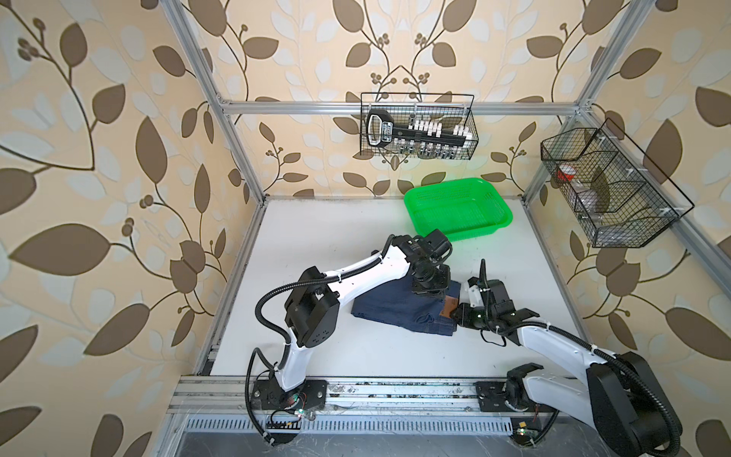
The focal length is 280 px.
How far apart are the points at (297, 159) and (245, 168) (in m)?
0.215
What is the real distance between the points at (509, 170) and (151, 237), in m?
1.221
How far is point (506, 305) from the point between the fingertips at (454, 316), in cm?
22.5
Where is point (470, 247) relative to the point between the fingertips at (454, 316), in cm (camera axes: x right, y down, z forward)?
10.9, -20.5, 17.0
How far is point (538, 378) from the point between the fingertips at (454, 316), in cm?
30.1
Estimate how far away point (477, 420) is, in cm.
72.3
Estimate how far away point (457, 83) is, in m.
0.888
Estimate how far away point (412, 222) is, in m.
1.041
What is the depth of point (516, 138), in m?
1.041
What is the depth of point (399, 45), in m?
0.809
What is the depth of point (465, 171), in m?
1.165
